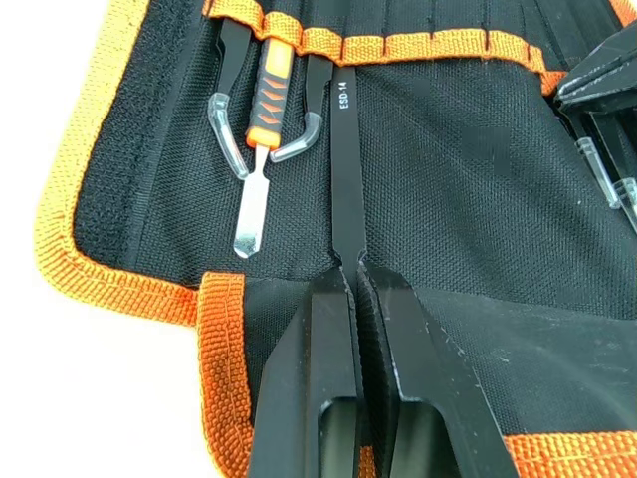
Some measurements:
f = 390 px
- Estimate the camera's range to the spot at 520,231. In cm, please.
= 11.6
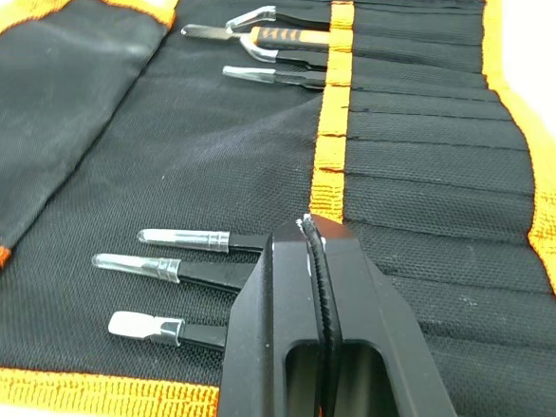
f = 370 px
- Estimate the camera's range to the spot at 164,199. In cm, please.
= 12.2
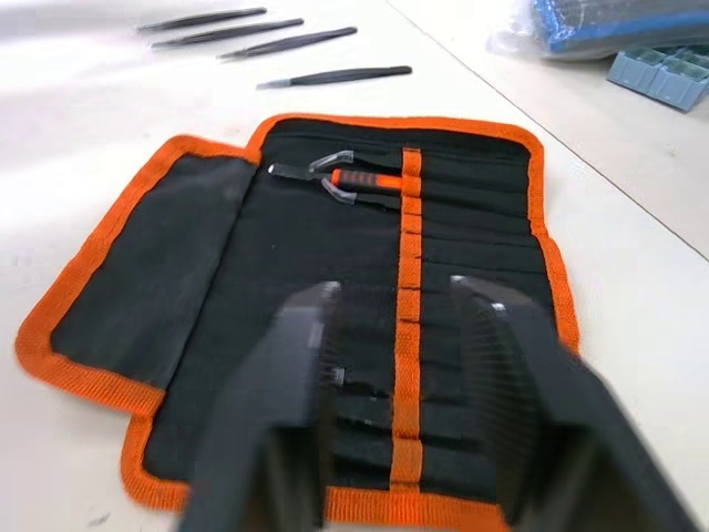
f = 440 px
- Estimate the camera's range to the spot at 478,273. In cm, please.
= 20.0
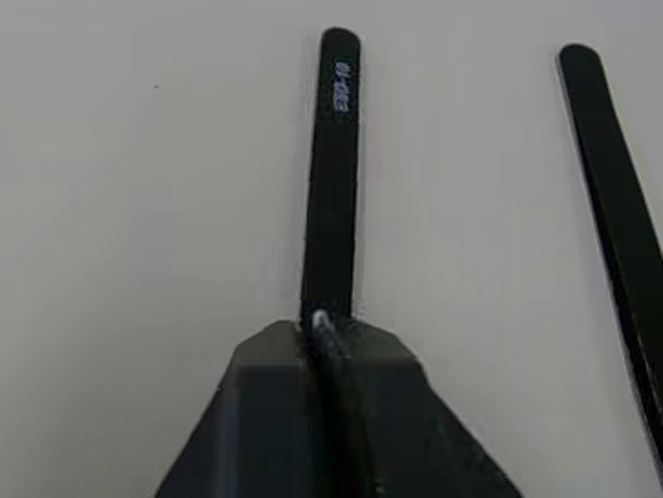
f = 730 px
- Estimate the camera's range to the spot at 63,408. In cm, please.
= 9.8
